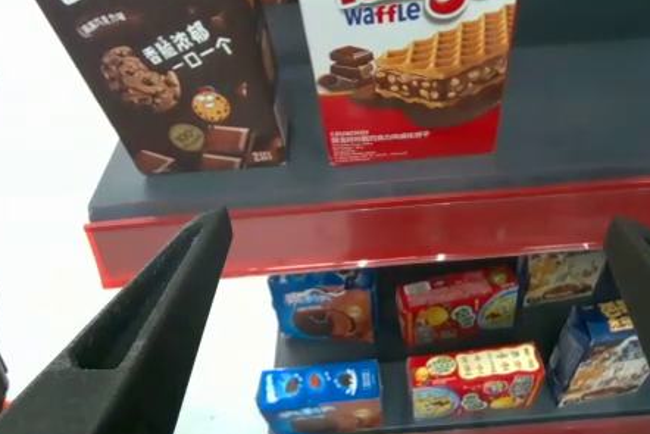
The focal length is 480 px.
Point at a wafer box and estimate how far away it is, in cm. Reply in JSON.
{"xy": [409, 52], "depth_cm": 22.7}
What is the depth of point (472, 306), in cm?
59.3
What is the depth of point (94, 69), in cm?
22.5
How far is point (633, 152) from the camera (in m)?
0.266
